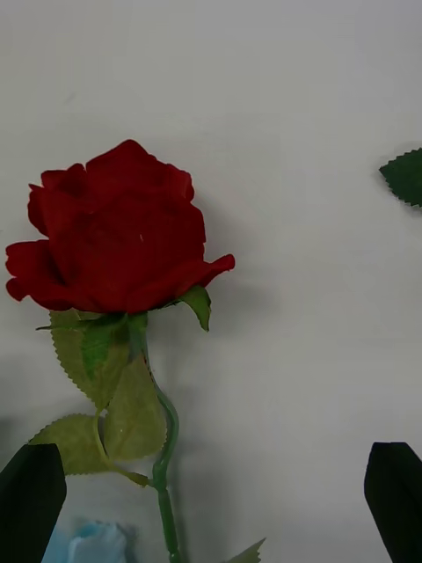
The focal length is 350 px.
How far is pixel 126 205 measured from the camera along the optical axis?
11.9 centimetres

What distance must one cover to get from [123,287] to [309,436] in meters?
0.11

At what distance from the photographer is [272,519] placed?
0.17 m

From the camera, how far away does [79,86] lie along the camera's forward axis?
184mm

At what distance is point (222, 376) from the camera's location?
170 mm

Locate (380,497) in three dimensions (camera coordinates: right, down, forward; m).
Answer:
(0.048, 0.059, 0.094)

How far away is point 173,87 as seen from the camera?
178 mm

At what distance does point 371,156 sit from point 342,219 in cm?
3.4

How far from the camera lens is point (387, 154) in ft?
0.54

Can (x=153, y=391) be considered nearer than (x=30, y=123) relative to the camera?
Yes

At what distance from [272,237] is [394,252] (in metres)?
0.06

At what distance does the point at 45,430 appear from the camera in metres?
0.17

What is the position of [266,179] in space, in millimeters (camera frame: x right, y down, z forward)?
(30, -51, 171)

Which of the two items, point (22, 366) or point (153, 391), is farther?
point (22, 366)

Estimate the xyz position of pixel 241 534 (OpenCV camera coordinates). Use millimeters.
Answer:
(17, 122, 166)

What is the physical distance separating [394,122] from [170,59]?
11.7 centimetres

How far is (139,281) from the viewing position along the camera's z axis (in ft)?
0.41

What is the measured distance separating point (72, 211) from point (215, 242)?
7.4 centimetres

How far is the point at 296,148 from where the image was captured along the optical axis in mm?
170

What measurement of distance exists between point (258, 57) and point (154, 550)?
25.3 centimetres

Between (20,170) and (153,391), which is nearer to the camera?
(153,391)
